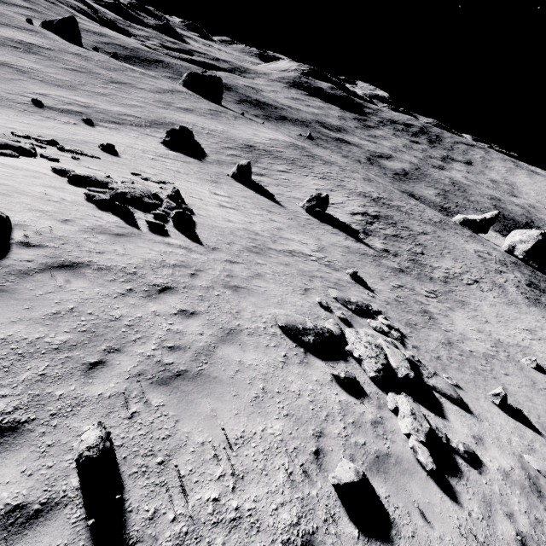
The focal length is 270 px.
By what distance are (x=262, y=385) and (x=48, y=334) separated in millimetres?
3985

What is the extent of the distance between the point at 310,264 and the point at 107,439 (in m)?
12.7

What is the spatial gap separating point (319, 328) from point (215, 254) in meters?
4.97

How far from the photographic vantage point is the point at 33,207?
816 cm

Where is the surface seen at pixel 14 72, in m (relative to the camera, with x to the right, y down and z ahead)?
(-38.23, -29.67, 40.31)

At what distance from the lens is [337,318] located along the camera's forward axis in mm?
10258

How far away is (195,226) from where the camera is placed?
1262 centimetres

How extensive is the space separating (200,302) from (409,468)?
5.91m

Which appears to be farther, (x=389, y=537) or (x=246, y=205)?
(x=246, y=205)

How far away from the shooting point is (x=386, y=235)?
98.7 ft

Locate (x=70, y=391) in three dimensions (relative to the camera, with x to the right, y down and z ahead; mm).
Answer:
(-3056, 1782, 4117)

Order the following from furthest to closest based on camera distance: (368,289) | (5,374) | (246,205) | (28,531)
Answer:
(246,205), (368,289), (5,374), (28,531)

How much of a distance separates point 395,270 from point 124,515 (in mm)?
22065

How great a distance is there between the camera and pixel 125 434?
154 inches

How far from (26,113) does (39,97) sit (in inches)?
392

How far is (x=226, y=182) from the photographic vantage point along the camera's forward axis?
26.8m

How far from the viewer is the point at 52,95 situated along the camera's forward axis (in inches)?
1453

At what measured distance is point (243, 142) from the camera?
4575 cm

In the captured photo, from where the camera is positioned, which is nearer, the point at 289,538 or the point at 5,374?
the point at 289,538

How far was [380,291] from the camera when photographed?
16422 mm

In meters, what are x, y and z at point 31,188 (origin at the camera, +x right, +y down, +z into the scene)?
(-8.17, -2.87, 9.23)

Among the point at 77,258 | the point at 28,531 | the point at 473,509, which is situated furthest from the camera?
the point at 77,258
